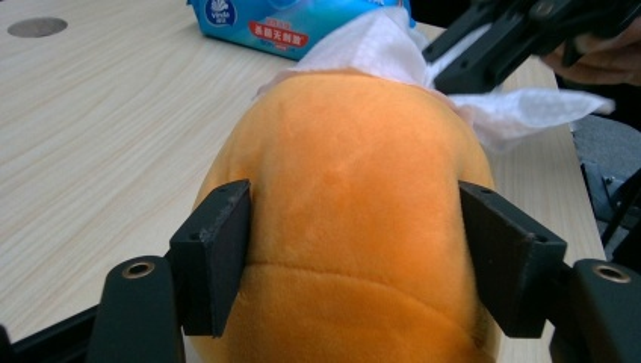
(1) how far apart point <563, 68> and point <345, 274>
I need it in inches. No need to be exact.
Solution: Best guess: 8 inches.
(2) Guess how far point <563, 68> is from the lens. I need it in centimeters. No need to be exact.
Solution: Roughly 18 centimeters from the viewpoint.
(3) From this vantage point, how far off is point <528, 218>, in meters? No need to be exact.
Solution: Around 0.07 meters.
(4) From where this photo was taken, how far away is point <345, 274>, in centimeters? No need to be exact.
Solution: Its depth is about 7 centimeters.
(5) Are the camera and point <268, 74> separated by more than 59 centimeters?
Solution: no
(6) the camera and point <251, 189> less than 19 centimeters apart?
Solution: yes
